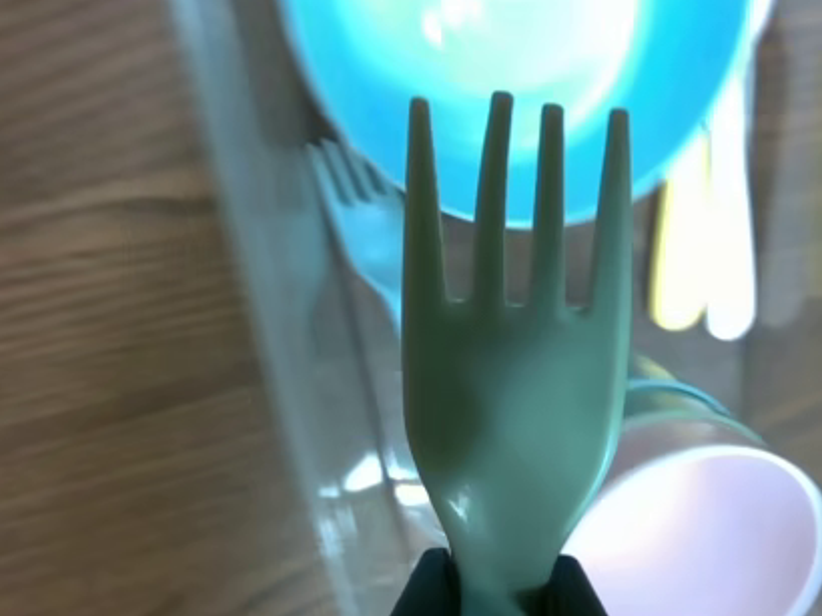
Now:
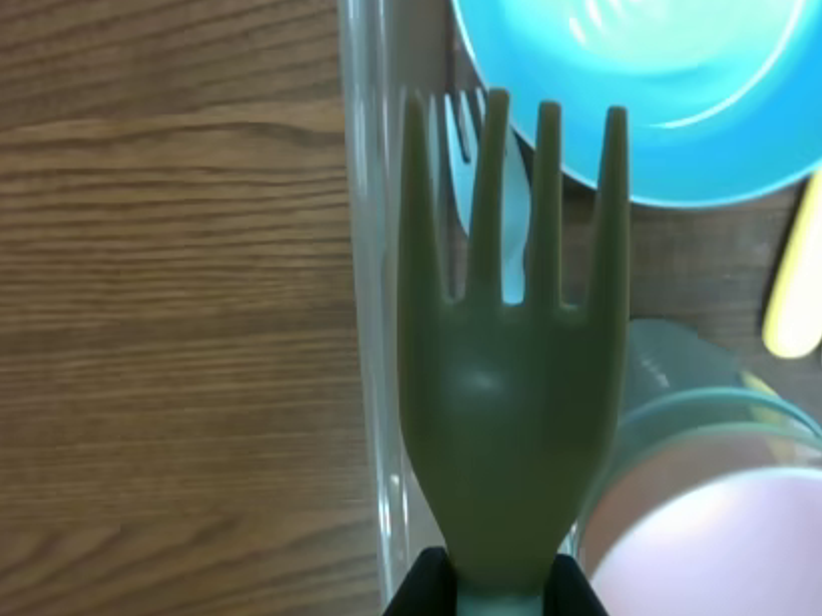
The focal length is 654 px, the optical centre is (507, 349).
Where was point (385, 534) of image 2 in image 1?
[338, 570]
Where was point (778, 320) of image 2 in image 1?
[661, 297]
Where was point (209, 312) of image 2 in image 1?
[109, 397]
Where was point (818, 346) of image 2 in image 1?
[703, 312]
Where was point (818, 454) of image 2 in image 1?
[720, 430]
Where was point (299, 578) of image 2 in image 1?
out of view
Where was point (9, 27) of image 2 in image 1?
out of view
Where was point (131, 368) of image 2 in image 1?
[35, 470]
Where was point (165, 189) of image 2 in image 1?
[34, 283]
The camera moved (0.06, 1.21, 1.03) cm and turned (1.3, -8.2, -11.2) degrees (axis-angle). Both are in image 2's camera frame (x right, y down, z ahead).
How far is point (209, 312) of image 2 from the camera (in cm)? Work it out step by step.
In image 1: (109, 397)
Lens distortion: small
With the camera's turn undone = (109, 397) rotated by (-1.3, 8.2, 11.2) degrees = (224, 344)
Parallax in y = 344 - 312 = 32 px
Pixels from centre = 344 - 349 = -5 px
Depth = (focal length * move down - pixels from centre * move ahead) / parallax = (654 * 1.21 - (-5) * 1.03) / 32 = (791.34 - (-5.15)) / 32 = 796.49 / 32 = 24.9 cm
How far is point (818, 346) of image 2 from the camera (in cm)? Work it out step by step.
In image 1: (703, 312)
Lens distortion: small
With the camera's turn undone = (703, 312) rotated by (-1.3, 8.2, 11.2) degrees = (812, 376)
Parallax in y = 376 - 346 = 30 px
Pixels from centre = 376 - 349 = 27 px
Depth = (focal length * move down - pixels from centre * move ahead) / parallax = (654 * 1.21 - 27 * 1.03) / 30 = (791.34 - 27.81) / 30 = 763.53 / 30 = 25.5 cm
